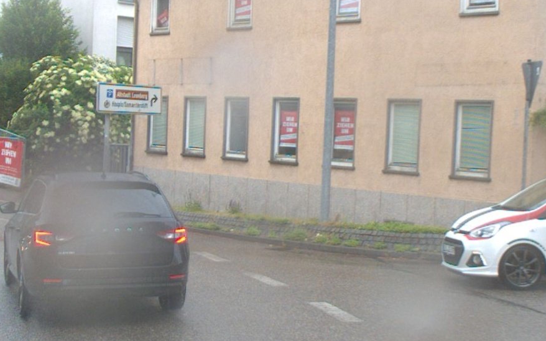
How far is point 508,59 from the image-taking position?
20.0 metres

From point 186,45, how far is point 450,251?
584 inches

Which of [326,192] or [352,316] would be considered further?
[326,192]

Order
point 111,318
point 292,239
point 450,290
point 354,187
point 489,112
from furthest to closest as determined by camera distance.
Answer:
1. point 354,187
2. point 489,112
3. point 292,239
4. point 450,290
5. point 111,318

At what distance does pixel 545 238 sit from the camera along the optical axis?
43.7 ft

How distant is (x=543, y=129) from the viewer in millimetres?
19664

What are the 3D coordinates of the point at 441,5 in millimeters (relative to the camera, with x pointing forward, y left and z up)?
(21073, -3515, 3270)

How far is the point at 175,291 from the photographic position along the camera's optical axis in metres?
9.70

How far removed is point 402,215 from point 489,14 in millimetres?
4493

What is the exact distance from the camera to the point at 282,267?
15292 mm

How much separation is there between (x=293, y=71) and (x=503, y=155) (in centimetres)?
622

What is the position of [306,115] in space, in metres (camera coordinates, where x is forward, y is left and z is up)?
(23.94, -0.79, 1.25)

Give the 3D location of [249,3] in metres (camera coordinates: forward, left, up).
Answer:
(25.53, 0.61, 4.05)

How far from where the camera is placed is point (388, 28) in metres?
22.1

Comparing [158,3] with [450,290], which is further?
[158,3]

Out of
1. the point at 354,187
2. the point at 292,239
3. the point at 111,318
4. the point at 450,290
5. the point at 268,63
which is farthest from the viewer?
the point at 268,63

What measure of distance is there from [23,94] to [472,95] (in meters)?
23.6

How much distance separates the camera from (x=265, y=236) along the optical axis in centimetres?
1943

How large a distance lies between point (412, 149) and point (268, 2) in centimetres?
560

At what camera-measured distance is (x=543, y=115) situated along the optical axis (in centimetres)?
1952

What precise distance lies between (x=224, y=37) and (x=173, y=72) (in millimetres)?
2218

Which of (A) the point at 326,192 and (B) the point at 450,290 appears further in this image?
(A) the point at 326,192

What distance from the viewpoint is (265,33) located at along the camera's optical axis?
24989mm
